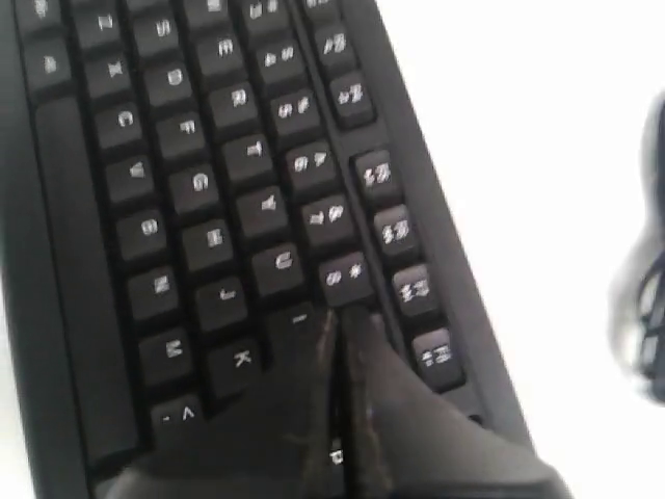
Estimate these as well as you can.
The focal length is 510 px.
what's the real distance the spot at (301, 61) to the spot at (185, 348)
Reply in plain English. The Euclidean distance from the spot at (301, 61) to the spot at (185, 348) measures 10.0cm.
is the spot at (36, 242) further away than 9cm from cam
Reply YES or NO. YES.
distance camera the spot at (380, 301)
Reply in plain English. The depth at the spot at (380, 301) is 15.5cm.
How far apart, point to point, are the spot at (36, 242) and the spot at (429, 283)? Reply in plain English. The Euclidean distance from the spot at (36, 242) to the spot at (429, 283) measures 12.6cm.
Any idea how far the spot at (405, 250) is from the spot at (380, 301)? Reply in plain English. The estimated distance from the spot at (380, 301) to the spot at (405, 250) is 1.8cm.
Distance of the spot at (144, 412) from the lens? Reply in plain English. The depth at the spot at (144, 412) is 15.1cm.
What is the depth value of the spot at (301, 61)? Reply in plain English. Along the camera's viewing axis, the spot at (301, 61) is 17.3cm out.
